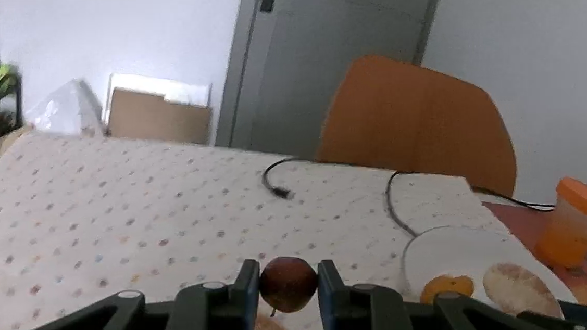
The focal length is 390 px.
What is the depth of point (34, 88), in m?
1.44
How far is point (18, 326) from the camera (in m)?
0.20
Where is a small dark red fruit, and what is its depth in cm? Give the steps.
Location: (288, 283)
Opposite edges: (286, 256), (291, 313)
Apparent span = sqrt((291 - 286)**2 + (313 - 256)**2) = 57 px
Physical span ~ 2.1 cm
Depth = focal length * physical span / apparent span = 390 * 2.1 / 57 = 14.4 cm
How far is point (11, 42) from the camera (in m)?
1.32
